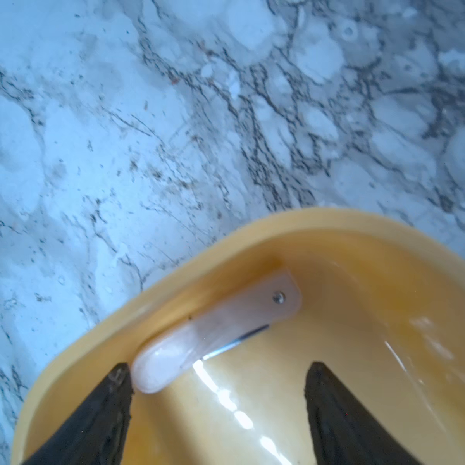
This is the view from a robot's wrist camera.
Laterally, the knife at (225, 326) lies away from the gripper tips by 0.6cm to the right.
